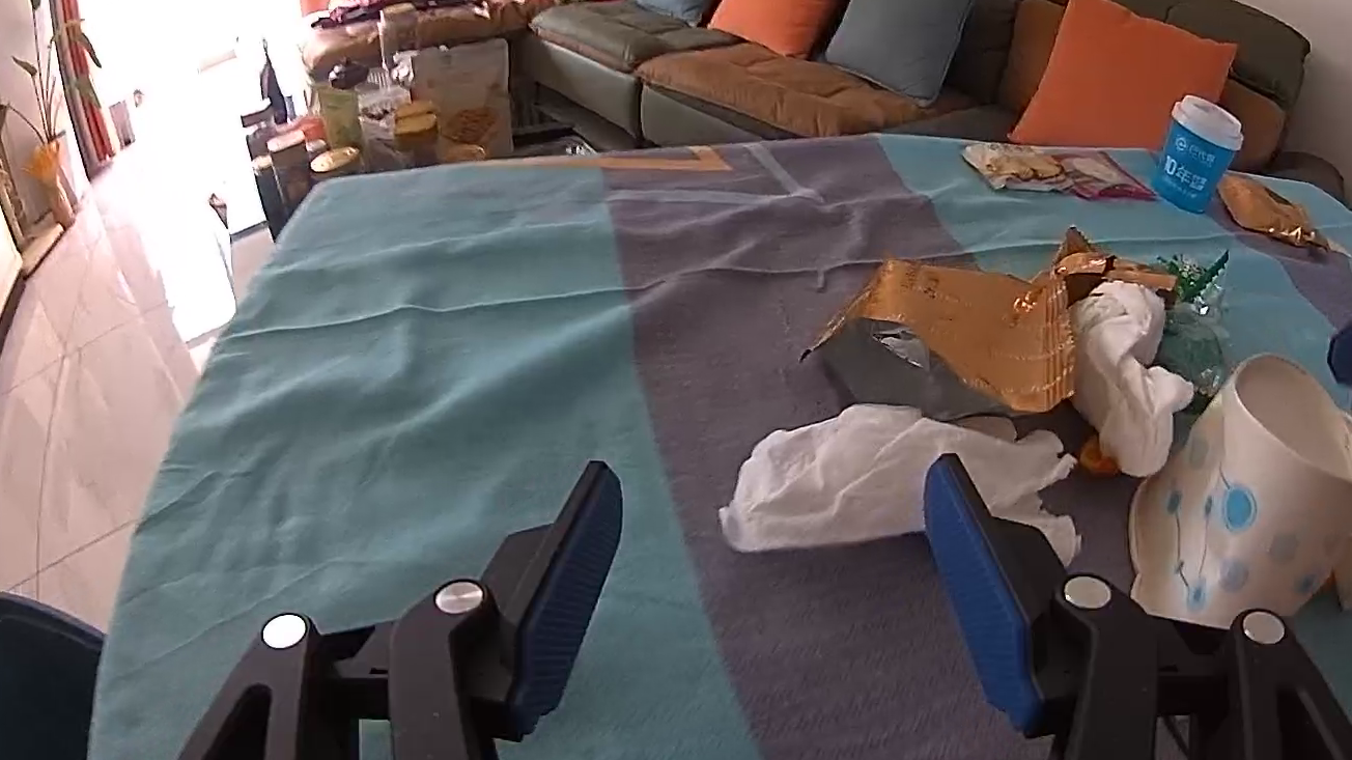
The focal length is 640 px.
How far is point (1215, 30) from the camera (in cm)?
112.5
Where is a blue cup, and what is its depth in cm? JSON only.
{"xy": [1206, 135], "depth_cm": 36.7}
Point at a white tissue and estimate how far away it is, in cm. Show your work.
Position in the image: (837, 481)
Opposite edges: (898, 533), (903, 406)
Apparent size = sqrt((903 - 898)**2 + (533 - 406)**2) = 127 px
Actual size ~ 3.5 cm
Depth = focal length * actual size / apparent size = 640 * 3.5 / 127 = 17.6 cm
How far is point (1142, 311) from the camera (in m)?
0.20
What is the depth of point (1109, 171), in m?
0.42
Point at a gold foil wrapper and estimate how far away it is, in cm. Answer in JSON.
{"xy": [1258, 209], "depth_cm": 40.6}
